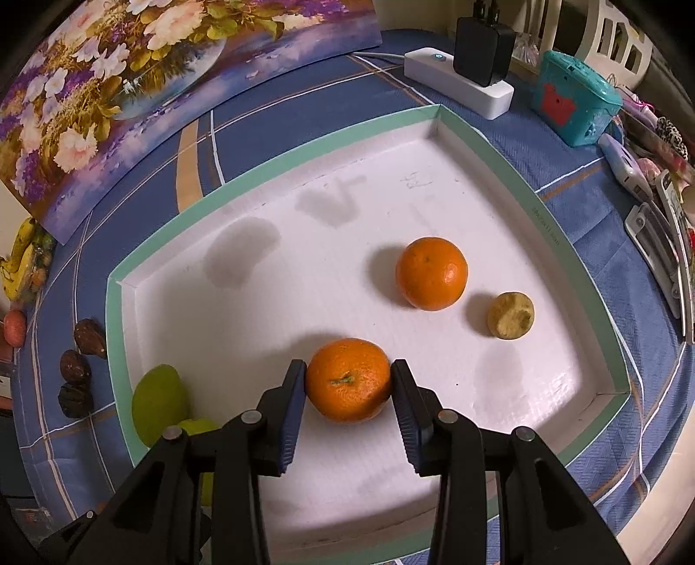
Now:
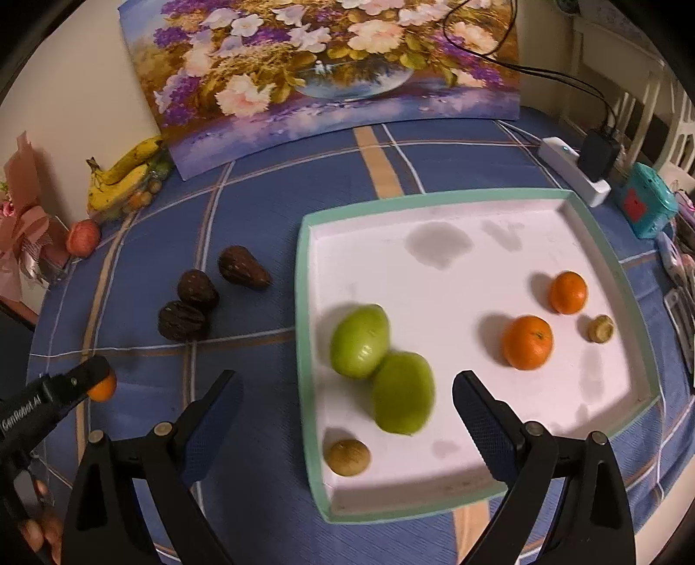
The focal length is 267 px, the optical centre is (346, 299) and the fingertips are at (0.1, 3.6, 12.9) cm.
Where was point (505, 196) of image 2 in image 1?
[326, 148]
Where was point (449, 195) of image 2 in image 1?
[241, 181]
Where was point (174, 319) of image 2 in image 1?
[65, 402]
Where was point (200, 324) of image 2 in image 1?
[81, 401]
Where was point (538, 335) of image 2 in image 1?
[347, 380]
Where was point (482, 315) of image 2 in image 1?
[292, 342]
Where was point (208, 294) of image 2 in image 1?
[79, 371]
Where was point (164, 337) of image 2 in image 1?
[69, 417]
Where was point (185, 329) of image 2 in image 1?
[75, 408]
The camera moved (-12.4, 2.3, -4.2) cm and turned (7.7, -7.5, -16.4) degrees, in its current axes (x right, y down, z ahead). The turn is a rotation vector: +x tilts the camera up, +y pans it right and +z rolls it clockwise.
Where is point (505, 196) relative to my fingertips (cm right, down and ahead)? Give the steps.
In image 1: (326, 148)
Lens distortion: too large to triangulate
Depth by eye ≈ 21.1 cm
Right of the camera ≈ 15.4 cm
Down from the camera ≈ -9.9 cm
Offset = (right, down, depth) - fingertips = (15.4, -9.9, 21.1) - (0.1, 3.6, 12.9) = (15.3, -13.5, 8.2) cm
If I closed now, would that point be between the fingertips? no
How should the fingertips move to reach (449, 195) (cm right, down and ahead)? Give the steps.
In image 1: (241, 181)
Lens distortion: too large to triangulate
Depth by eye ≈ 21.4 cm
Right of the camera ≈ 9.2 cm
Down from the camera ≈ -9.3 cm
Offset = (right, down, depth) - fingertips = (9.2, -9.3, 21.4) - (0.1, 3.6, 12.9) = (9.1, -12.9, 8.5) cm
If I closed now, would that point be between the fingertips? no
